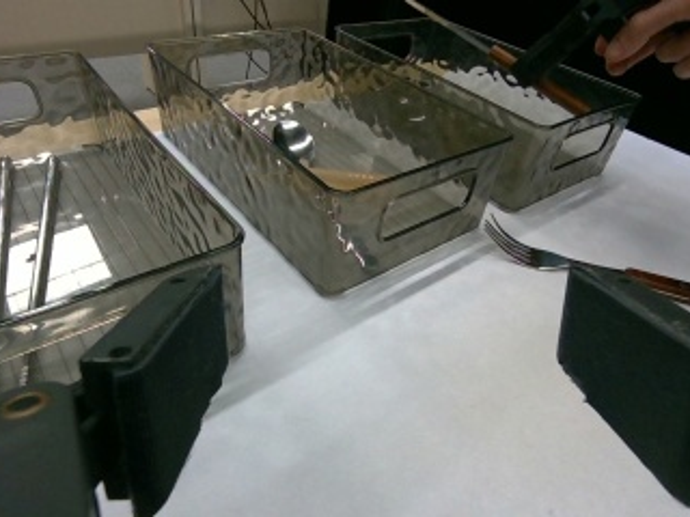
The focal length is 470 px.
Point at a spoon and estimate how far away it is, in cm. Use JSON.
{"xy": [292, 136], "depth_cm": 39.0}
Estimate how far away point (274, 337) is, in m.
0.259
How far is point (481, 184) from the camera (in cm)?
31.9
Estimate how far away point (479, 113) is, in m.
0.368
